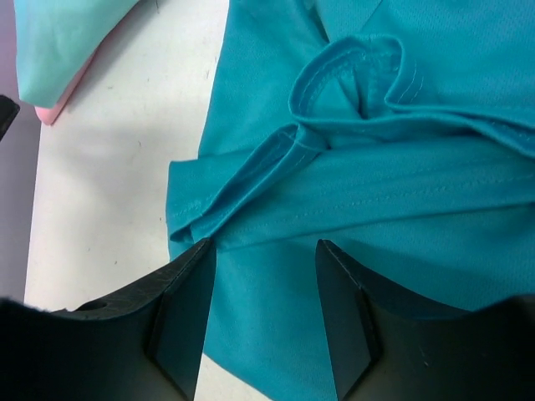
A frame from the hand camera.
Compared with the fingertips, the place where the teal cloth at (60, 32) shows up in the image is higher.
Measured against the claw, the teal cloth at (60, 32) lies left.
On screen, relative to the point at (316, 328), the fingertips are higher.
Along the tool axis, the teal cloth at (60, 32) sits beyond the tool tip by 20 centimetres.
